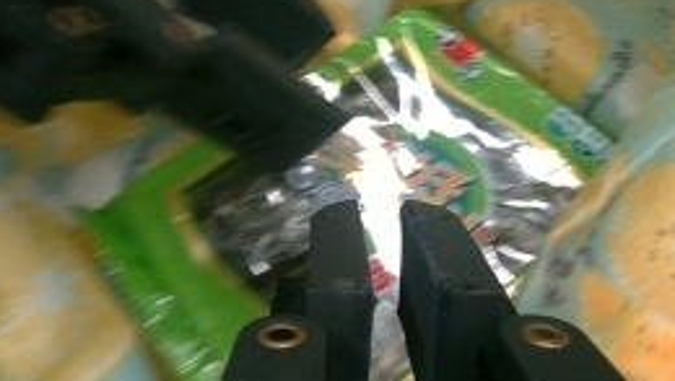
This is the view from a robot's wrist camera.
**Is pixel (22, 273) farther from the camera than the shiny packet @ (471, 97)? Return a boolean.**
False

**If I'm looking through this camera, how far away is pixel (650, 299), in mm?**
122 mm, roughly.

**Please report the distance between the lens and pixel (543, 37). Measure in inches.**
Somewhere near 7 in.

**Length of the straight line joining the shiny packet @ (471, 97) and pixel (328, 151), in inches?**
~2 in

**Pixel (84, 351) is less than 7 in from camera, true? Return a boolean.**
True

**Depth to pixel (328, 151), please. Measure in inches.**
Approximately 7 in.

